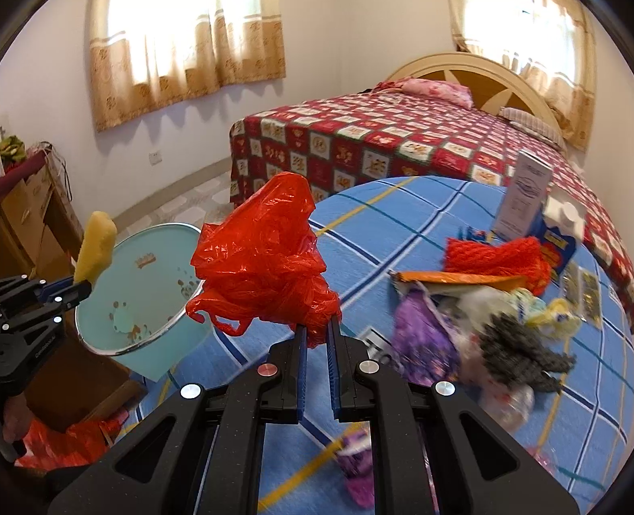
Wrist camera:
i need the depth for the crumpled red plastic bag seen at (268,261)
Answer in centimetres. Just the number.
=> 9.3
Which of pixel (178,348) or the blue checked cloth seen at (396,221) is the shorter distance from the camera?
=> pixel (178,348)
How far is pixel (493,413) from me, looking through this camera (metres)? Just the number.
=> 0.103
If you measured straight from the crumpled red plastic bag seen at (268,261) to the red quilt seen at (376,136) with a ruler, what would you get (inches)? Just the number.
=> 25.3
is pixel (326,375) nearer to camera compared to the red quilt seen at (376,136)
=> yes
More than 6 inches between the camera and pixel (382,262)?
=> yes
